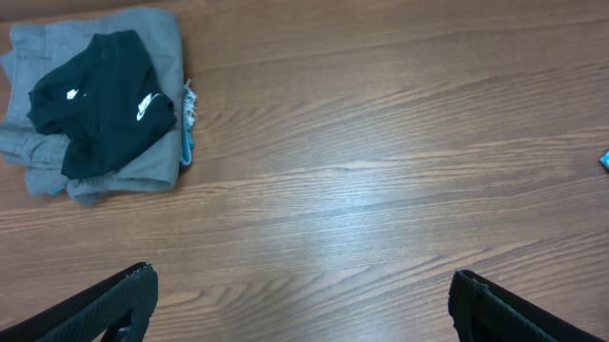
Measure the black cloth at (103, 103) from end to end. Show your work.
Actual span: about 16.1 cm
Edge pixels: (53, 133), (155, 73)
Span in the image = sqrt((155 - 53)^2 + (133 - 73)^2) = 118 px
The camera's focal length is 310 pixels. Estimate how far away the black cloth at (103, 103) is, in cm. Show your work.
Depth = focal length * actual span / span in the image = 310 * 16.1 / 118 = 42.3 cm
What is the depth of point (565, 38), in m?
0.559
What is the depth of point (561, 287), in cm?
45.1
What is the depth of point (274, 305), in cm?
45.0
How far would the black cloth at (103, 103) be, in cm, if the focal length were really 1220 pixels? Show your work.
Depth = focal length * actual span / span in the image = 1220 * 16.1 / 118 = 166.5 cm
